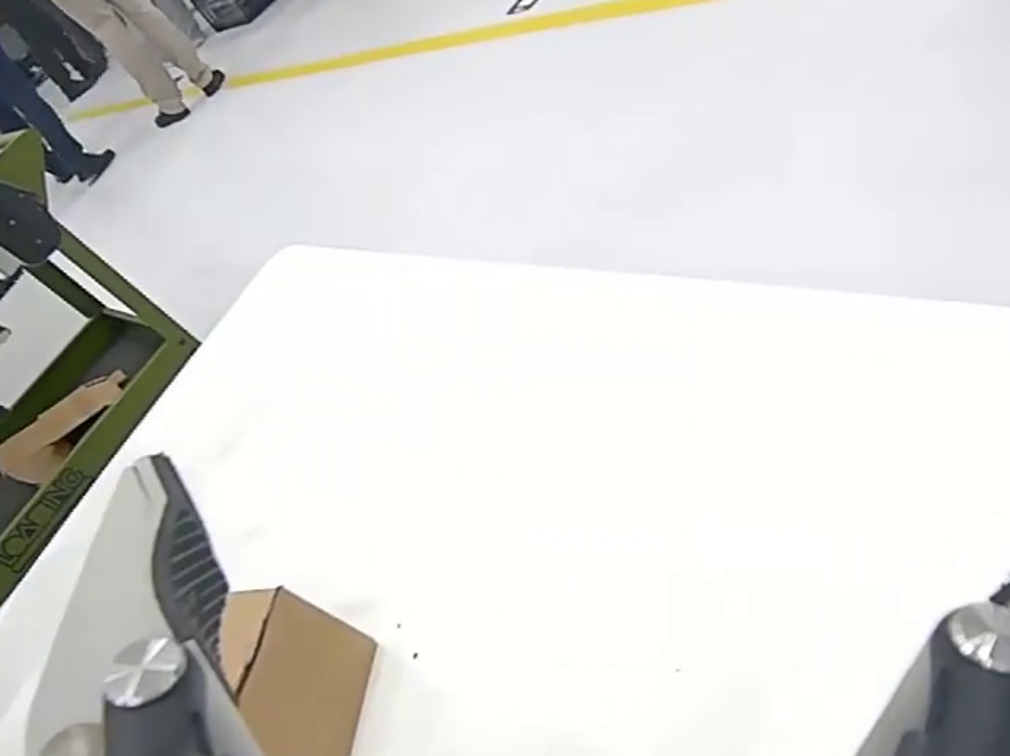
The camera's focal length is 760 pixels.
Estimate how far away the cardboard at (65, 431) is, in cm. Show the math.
Physical size ≈ 20.7 cm
Edges: (3, 475), (119, 394)
Size in the image = √((119 − 3)² + (475 − 394)²) = 141 px
Distance from the camera = focal length × physical size / size in the image = 760 × 20.7 / 141 = 111.6 cm
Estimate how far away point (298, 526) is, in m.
0.522
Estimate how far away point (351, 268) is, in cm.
68.6
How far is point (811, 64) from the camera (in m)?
1.611
